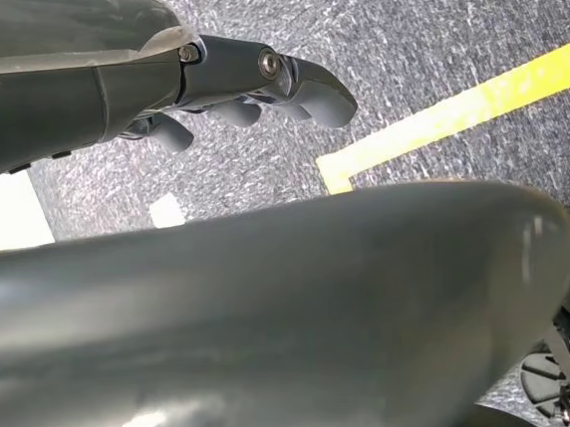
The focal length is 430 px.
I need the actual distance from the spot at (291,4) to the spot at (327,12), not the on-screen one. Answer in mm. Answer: Approx. 64 millimetres.
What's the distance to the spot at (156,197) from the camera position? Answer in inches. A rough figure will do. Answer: Approx. 38 inches.
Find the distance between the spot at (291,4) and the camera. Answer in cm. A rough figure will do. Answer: Approx. 67 centimetres.
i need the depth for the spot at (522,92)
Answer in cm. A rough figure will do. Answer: Approx. 56 centimetres.
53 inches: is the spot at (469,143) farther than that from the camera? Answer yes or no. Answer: No.
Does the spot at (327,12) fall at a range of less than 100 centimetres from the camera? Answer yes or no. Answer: Yes.
